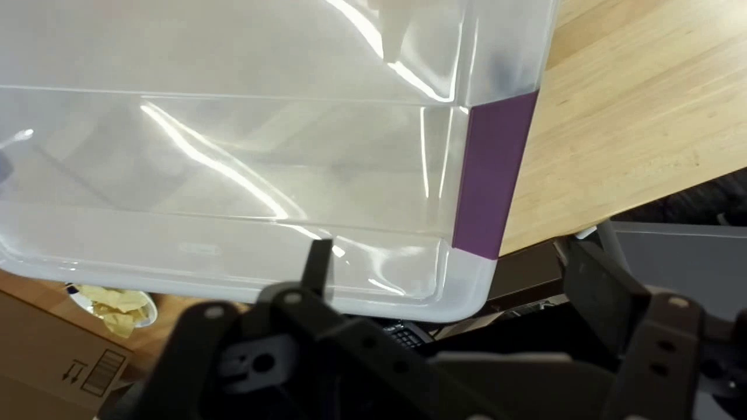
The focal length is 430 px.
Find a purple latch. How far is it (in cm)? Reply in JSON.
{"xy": [496, 174], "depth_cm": 23.2}
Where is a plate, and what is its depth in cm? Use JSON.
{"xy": [152, 310], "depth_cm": 65.5}
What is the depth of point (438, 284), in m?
0.30
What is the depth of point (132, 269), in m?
0.33
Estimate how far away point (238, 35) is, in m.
0.21
